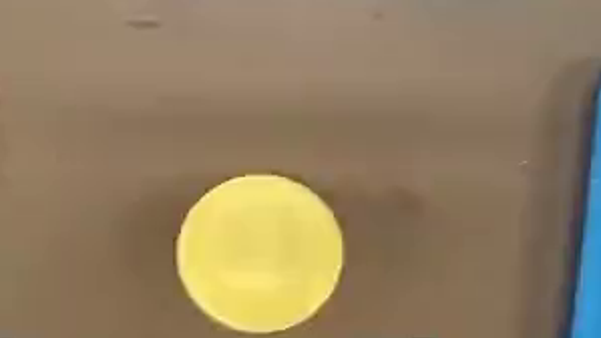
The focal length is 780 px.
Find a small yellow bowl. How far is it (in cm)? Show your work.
Location: (262, 244)
Endpoints: (177, 254), (342, 254)
Size in the image = 342 - 177 = 165 px
Actual size ~ 11.9 cm
Distance from the camera = focal length * actual size / size in the image = 780 * 11.9 / 165 = 56.3 cm
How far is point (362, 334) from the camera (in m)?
0.619
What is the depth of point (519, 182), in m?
0.597
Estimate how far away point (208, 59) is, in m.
0.584
